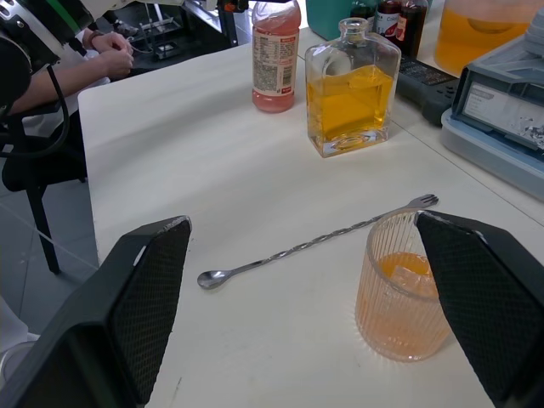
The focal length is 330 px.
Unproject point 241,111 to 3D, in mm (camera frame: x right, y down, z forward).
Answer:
(-45, -132, 489)

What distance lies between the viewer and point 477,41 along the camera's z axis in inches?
18.23

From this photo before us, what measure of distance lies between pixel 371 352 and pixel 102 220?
29.5 cm

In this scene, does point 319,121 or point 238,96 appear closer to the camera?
point 319,121

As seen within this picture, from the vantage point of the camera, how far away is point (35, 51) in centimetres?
30.5

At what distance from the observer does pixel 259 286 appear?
29.2cm

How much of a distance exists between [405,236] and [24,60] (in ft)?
1.11

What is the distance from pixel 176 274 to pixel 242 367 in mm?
189

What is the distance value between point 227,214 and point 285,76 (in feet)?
0.70

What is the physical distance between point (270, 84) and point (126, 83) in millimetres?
293

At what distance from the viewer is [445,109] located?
399 mm

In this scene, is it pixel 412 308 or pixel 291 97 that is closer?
pixel 412 308

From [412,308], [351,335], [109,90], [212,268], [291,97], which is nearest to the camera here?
[412,308]

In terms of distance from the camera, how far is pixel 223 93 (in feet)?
1.74

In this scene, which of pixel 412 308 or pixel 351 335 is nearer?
pixel 412 308

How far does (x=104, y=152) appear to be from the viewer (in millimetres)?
444

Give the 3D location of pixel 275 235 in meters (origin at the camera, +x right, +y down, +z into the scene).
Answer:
(0.003, 0.033, 0.328)

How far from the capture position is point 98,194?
38.7 centimetres

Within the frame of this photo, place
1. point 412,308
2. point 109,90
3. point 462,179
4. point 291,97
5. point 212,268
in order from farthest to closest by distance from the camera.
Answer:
1. point 109,90
2. point 291,97
3. point 462,179
4. point 212,268
5. point 412,308

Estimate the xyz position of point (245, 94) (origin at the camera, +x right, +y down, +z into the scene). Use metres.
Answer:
(-0.042, -0.167, 0.522)

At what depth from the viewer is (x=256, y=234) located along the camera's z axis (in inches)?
13.06

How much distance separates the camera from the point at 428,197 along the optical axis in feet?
1.14

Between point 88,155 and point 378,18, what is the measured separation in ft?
1.57
